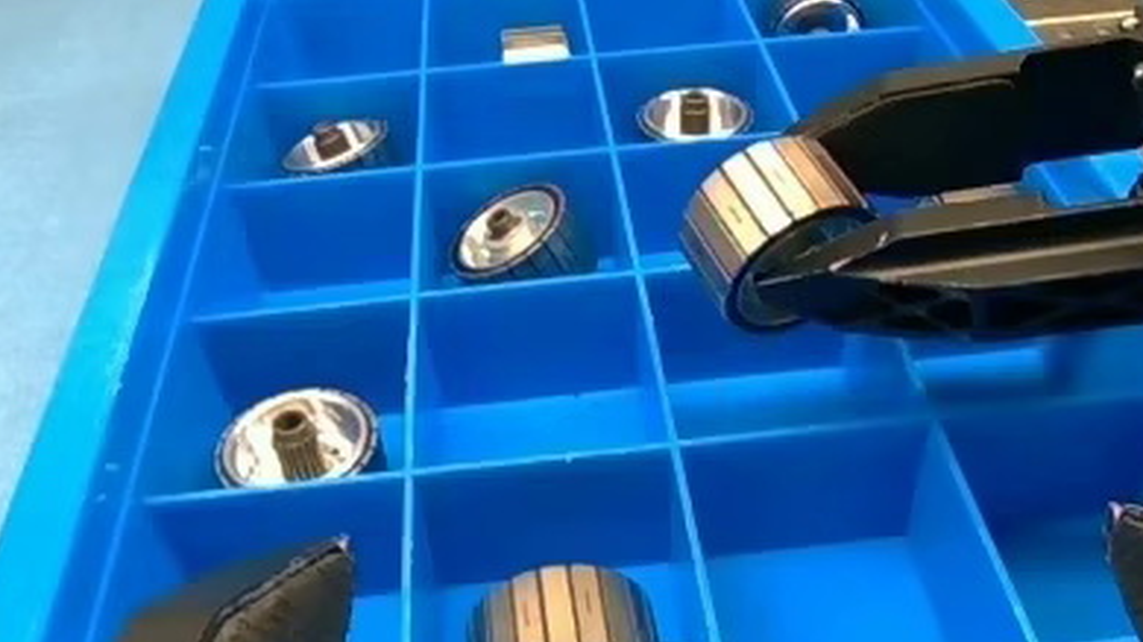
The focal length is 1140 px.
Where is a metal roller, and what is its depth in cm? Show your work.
Pixel: (781, 197)
Opposite edges: (715, 296), (822, 153)
Apparent size = √((822 - 715)² + (296 - 153)²) = 179 px
Physical size ≈ 3.3 cm
Depth = focal length × physical size / apparent size = 1140 × 3.3 / 179 = 21.0 cm
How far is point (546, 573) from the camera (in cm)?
19.5
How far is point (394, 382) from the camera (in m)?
0.26
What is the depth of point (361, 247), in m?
0.30
